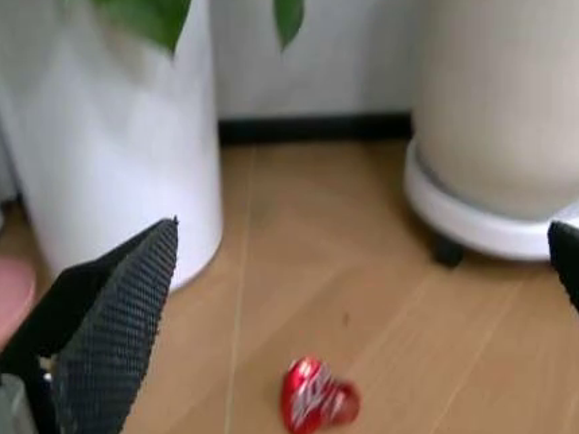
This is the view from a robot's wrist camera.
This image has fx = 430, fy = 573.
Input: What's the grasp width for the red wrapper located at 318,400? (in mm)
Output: 102 millimetres
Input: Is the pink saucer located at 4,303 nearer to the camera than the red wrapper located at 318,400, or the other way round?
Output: the red wrapper
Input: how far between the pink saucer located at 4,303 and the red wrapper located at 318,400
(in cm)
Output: 57.9 centimetres
